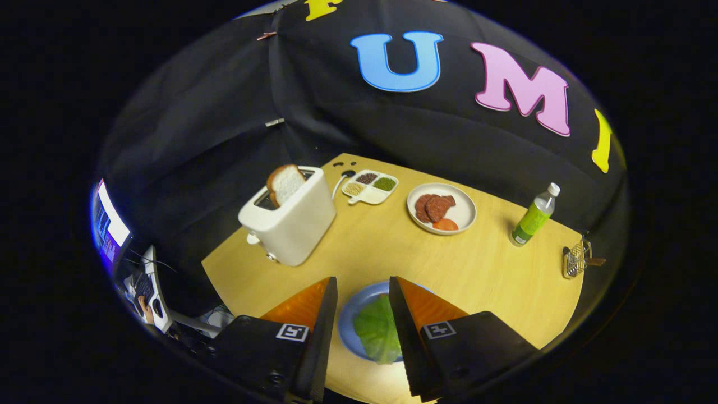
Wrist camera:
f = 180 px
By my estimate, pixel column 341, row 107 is 26.2 inches from the camera.
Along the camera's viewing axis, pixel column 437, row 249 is 16.2 inches out.
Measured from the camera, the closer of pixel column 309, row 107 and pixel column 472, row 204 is pixel column 472, row 204.
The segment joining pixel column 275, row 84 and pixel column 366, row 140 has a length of 25.3 inches.
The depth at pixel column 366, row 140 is 29.2 inches.
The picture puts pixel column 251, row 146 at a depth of 30.6 inches.
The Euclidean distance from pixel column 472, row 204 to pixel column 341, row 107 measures 26.0 inches.
